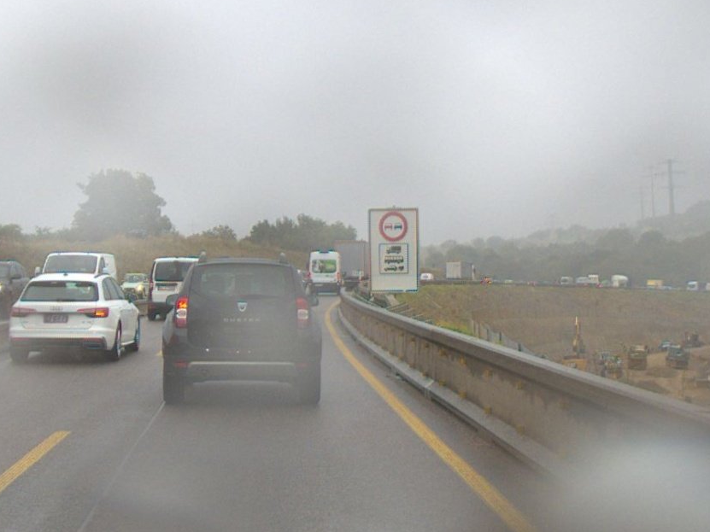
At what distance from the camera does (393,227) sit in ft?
113

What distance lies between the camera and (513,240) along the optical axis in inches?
1352

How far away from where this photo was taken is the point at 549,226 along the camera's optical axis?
34202 mm

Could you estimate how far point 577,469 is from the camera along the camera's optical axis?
9.39 meters

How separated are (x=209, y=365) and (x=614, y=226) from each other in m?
20.9

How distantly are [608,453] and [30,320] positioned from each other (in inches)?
573

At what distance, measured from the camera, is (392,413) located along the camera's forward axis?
48.7 feet

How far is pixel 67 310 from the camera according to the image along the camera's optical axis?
21.6 metres

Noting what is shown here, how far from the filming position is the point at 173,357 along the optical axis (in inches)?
580

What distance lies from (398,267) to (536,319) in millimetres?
3599

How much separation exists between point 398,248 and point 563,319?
436 cm

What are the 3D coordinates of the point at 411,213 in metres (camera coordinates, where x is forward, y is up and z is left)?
(34.57, 1.25, -1.39)

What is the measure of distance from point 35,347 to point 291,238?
13.5 metres

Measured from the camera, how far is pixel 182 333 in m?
14.8

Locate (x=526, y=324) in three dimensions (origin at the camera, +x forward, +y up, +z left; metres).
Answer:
(34.31, -1.39, -4.23)

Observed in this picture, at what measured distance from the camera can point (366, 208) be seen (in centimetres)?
3452

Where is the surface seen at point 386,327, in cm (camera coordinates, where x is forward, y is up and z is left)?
(2313, -98, -53)
